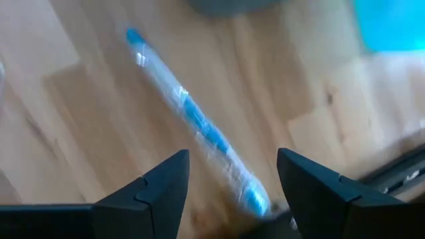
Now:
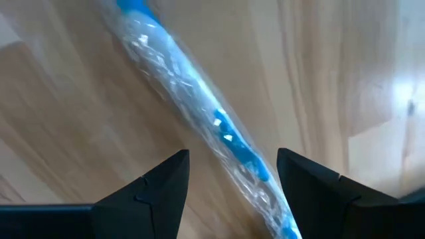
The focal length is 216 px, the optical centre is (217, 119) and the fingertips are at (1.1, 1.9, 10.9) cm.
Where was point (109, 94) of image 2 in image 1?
[125, 94]
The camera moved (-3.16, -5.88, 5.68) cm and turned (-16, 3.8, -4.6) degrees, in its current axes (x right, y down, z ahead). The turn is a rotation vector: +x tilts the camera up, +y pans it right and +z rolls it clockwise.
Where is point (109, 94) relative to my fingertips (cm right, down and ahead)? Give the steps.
In image 1: (125, 94)
Lens distortion: small
Without the rotation = (125, 94) rotated by (16, -3.8, 4.6) degrees = (104, 18)
Disparity in y = 18 - 94 = -76 px
Pixels from centre = 18 - 119 = -101 px
Depth = (focal length * move down - pixels from centre * move ahead) / disparity = (216 * (-5.88) - (-101) * 5.68) / (-76) = (-1270.08 - (-573.68)) / (-76) = -696.4 / (-76) = 9.2 cm
Right of the camera = (x - centre x) * depth / focal length = (109 - 217) * 9.2 / 216 = -4.6 cm
Down from the camera = (y - centre y) * depth / focal length = (94 - 119) * 9.2 / 216 = -1.1 cm
Offset = (right, down, depth) - fingertips = (-4.6, -1.1, 9.2) - (1.1, 1.9, 10.9) = (-5.7, -3.0, -1.7) cm
Between the fingers? no
